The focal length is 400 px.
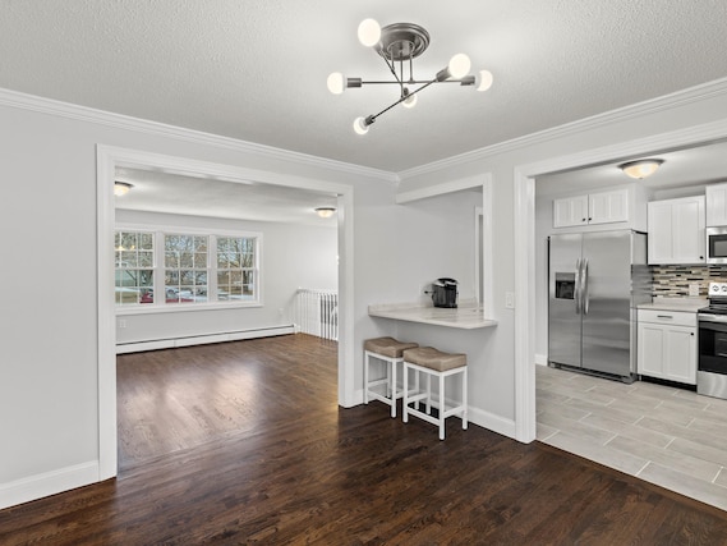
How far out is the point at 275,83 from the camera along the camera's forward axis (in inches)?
85.7

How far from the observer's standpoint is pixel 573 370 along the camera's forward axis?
16.7ft

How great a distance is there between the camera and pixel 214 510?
230 cm

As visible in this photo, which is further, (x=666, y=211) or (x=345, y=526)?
(x=666, y=211)

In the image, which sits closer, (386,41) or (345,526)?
(386,41)

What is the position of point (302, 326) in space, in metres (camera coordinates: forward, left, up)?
(8.41, 1.27, -1.12)

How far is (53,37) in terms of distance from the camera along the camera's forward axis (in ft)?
5.77

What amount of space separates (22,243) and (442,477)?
2.95 m

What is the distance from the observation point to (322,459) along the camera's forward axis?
2.88 meters

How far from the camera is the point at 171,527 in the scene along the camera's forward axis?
2.16 m

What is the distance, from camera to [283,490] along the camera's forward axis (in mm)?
2502

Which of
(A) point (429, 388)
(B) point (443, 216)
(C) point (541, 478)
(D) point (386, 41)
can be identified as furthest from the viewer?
(B) point (443, 216)

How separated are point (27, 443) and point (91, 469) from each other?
1.31 feet

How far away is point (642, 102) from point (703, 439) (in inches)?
103

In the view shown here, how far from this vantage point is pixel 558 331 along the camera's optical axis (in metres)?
5.17

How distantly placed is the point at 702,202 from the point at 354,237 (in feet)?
12.7

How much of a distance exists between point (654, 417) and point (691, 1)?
340 centimetres

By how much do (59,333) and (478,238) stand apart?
4200 mm

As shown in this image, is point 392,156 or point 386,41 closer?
point 386,41

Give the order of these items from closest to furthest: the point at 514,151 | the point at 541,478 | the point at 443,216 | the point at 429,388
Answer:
the point at 541,478 → the point at 514,151 → the point at 429,388 → the point at 443,216

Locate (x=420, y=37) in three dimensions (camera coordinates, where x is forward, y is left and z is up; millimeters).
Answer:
(1695, -243, 991)

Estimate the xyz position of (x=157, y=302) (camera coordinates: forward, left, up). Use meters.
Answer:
(7.01, 3.56, -0.51)

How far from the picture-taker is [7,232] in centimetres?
235
